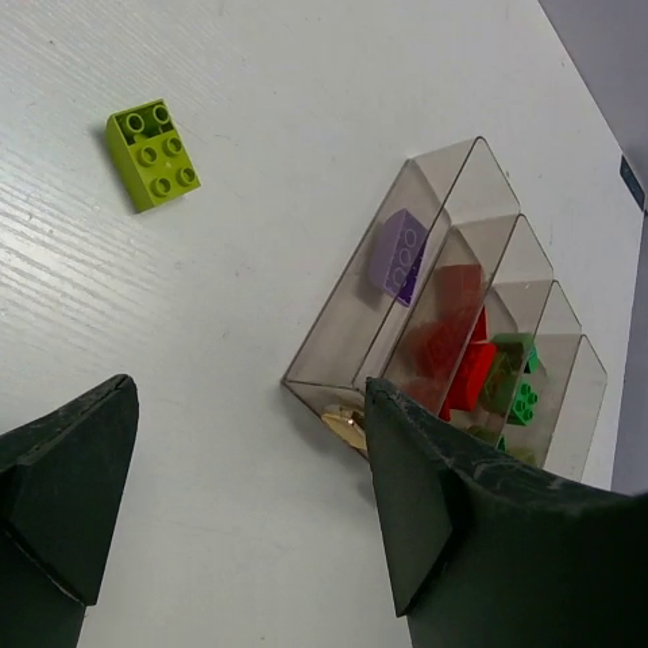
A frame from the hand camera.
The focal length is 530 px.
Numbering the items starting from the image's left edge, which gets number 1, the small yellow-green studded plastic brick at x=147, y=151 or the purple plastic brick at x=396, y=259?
the small yellow-green studded plastic brick
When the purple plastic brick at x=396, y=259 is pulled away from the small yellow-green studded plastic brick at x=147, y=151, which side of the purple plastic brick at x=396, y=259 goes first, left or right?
right
